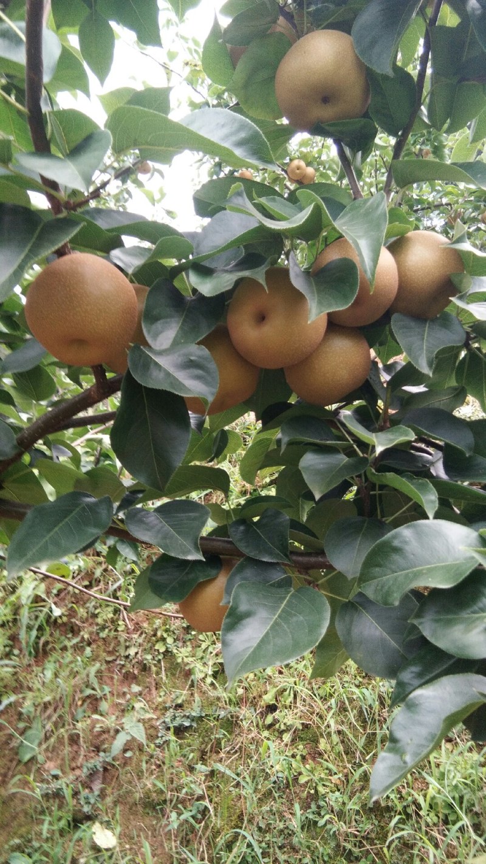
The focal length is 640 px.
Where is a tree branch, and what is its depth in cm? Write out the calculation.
Pixel: (348, 169)
Edge pixels: (335, 138), (359, 197)
Size in the image = √((359 − 335)² + (197 − 138)²) = 64 px
Actual size ≈ 6.1 cm
Depth = focal length × actual size / size in the image = 640 × 6.1 / 64 = 61.0 cm
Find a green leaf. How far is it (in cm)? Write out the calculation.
Pixel: (189, 137)
Edge pixels: (106, 124), (268, 147)
Size in the image = √((268 − 106)² + (147 − 124)²) = 164 px
Actual size ≈ 11.4 cm
Depth = focal length × actual size / size in the image = 640 × 11.4 / 164 = 44.5 cm
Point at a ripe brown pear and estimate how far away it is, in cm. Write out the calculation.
Pixel: (82, 309)
Edge pixels: (47, 266), (118, 356)
Size in the image = √((118 − 47)² + (356 − 266)²) = 115 px
Actual size ≈ 8.0 cm
Depth = focal length × actual size / size in the image = 640 × 8.0 / 115 = 44.5 cm
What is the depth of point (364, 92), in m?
0.588
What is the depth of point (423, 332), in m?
0.516
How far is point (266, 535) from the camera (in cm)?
56.7
